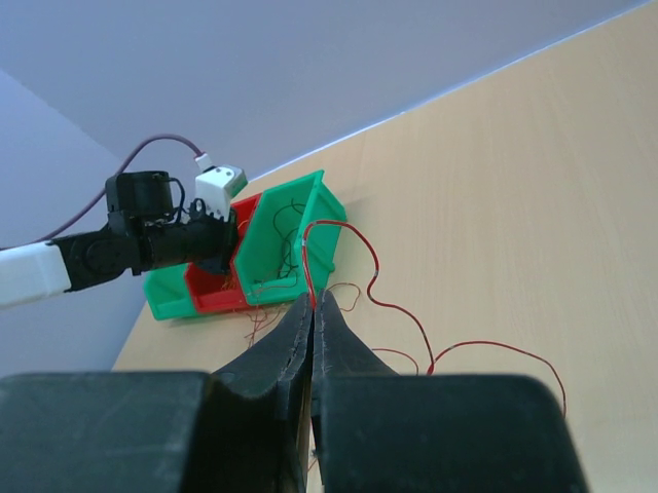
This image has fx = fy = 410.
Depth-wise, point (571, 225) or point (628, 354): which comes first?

point (628, 354)

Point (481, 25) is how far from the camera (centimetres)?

58 cm

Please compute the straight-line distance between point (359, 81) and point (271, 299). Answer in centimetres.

40 cm

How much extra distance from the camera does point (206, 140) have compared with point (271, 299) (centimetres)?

32 cm

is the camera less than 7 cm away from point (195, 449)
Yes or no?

yes

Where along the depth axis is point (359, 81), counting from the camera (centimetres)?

69 cm

